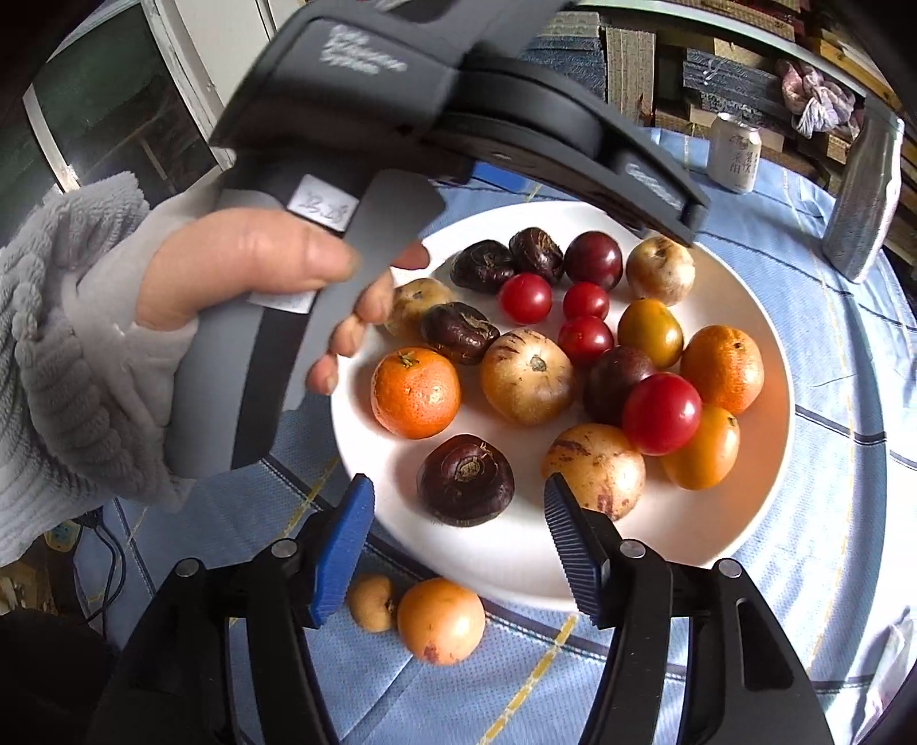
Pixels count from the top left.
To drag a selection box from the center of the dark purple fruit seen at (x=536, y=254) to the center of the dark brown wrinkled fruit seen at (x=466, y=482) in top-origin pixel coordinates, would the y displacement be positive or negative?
Positive
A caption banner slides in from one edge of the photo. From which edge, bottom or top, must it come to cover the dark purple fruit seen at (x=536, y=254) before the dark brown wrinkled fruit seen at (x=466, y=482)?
Top
